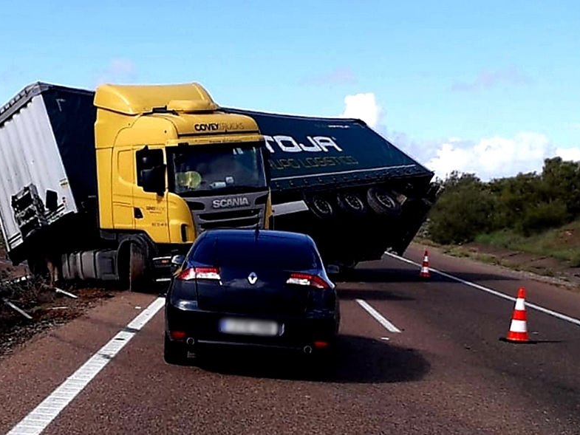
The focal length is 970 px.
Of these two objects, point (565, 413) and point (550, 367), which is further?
point (550, 367)

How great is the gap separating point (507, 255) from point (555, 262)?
677 cm

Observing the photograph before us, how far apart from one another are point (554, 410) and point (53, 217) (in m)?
12.5

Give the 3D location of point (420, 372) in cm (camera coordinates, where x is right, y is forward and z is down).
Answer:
(133, 991, 158)

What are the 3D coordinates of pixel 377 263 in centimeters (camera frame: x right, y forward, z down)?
(297, 3315, 156)

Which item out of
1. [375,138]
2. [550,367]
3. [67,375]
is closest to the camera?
[67,375]

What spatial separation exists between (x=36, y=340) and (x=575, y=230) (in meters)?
43.7

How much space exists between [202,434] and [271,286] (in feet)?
8.59

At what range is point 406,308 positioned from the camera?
16850 mm

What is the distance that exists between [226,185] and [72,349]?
22.8 ft

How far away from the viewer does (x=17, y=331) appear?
486 inches

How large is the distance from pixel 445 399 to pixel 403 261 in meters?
27.9

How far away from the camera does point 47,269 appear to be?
2060cm

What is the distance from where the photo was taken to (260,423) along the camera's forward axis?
720cm

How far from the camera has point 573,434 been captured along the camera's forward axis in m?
7.33

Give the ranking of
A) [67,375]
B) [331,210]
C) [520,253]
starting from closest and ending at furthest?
[67,375] < [331,210] < [520,253]

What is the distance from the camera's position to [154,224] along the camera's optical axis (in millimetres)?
17164

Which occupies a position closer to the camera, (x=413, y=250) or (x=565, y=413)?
(x=565, y=413)

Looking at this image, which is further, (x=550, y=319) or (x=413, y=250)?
(x=413, y=250)

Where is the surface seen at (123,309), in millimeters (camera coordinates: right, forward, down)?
(-2615, 15207, 1441)

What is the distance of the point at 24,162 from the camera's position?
63.4ft

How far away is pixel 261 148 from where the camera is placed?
57.9ft

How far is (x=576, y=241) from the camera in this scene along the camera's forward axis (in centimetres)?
4878
